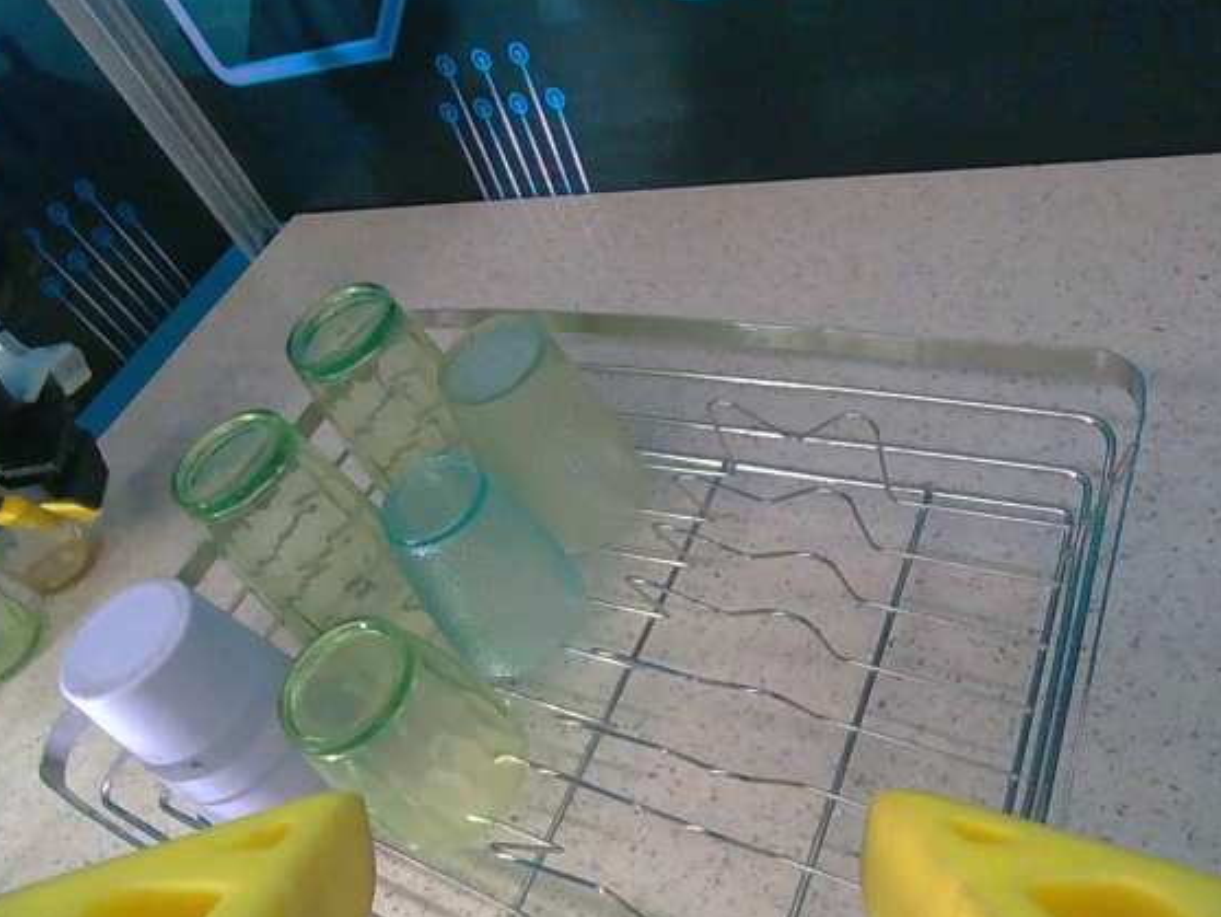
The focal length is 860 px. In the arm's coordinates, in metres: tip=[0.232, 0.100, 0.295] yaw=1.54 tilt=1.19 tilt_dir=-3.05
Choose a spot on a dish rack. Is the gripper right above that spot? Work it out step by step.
Dish rack: at (854, 600)
Where the gripper would land: below the image
Gap right in the image ≈ 0.036 m
Gap up in the image ≈ 0.210 m
Image right, in the arm's axes = (cos(yaw), sin(yaw)) = (cos(1.54), sin(1.54)) = (0.031, 1.000)
Image up, in the arm's axes = (-sin(yaw), cos(yaw)) = (-1.000, 0.031)
Move = gap right × image right + gap up × image up = 0.036 × (0.031, 1.000) + 0.210 × (-1.000, 0.031) = (-0.209, 0.043) m
Target = tip + move = (0.232, 0.100) + (-0.209, 0.043) = (0.023, 0.143) m
Length of the move = √((-0.209)² + 0.043²) = 0.213 m
Lined up (within 0.02 m)? 0.213 ≥ 0.02, so no
